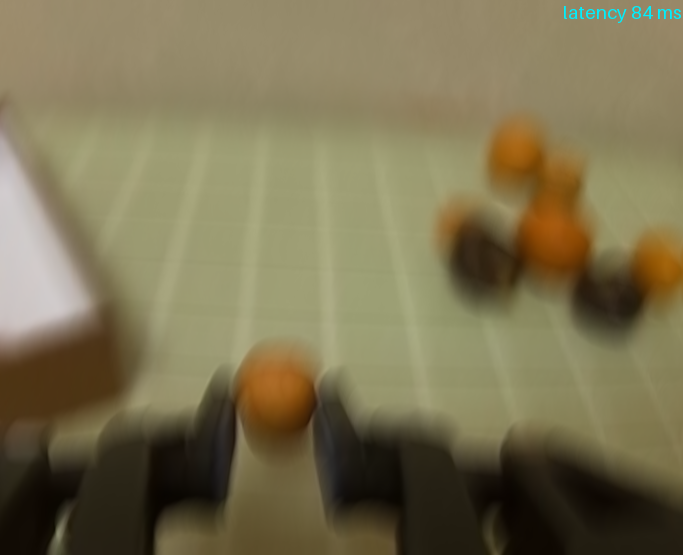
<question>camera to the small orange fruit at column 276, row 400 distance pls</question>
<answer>142 millimetres</answer>
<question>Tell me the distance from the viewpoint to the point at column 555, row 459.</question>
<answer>93 millimetres</answer>
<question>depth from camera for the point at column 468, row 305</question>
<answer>297 millimetres</answer>
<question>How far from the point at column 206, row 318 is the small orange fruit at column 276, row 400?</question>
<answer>138 millimetres</answer>
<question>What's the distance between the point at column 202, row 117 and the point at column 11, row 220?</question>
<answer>177 millimetres</answer>
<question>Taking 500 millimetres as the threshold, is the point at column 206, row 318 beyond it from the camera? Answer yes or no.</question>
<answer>no</answer>
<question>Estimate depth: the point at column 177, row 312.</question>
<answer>272 millimetres</answer>
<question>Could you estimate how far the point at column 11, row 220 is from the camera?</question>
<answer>309 millimetres</answer>
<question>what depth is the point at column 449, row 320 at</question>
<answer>287 millimetres</answer>
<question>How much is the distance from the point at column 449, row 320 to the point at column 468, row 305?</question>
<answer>16 millimetres</answer>
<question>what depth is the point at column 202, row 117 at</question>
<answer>443 millimetres</answer>
